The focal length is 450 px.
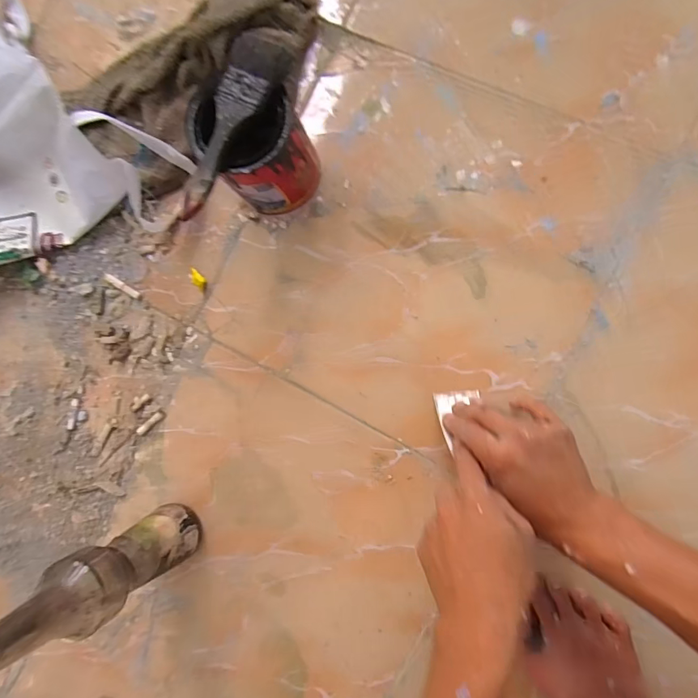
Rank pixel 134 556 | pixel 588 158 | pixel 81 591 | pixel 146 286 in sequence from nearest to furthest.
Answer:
pixel 81 591 < pixel 134 556 < pixel 588 158 < pixel 146 286

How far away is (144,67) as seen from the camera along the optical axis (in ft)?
1.816

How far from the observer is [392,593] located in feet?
1.629

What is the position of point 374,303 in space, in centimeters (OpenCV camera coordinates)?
(2.9, -5.2, 52.2)

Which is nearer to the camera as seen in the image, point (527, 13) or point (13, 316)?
point (527, 13)

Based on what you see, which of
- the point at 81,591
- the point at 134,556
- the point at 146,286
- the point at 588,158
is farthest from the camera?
the point at 146,286

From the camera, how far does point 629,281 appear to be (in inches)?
18.79

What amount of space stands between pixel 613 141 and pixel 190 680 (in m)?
0.785

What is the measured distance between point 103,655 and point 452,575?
18.80 inches

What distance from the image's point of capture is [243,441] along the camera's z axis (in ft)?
1.767

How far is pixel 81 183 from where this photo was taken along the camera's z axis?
1.791 ft

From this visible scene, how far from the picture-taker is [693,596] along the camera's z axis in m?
0.323

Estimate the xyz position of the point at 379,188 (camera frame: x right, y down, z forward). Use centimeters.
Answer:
(3.5, -18.7, 52.6)

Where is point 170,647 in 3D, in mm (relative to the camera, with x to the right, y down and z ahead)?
(-217, 364, 551)

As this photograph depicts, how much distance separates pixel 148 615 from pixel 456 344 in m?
0.498

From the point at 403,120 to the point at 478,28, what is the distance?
0.445 ft

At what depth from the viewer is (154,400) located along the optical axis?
0.563 metres

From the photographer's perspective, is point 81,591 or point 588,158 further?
point 588,158

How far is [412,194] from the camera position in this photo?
1.707 feet

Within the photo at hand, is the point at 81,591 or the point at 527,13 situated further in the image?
the point at 527,13

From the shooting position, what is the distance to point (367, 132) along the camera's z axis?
0.530 m

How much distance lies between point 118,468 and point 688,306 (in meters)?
0.674

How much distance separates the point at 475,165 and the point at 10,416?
26.20 inches
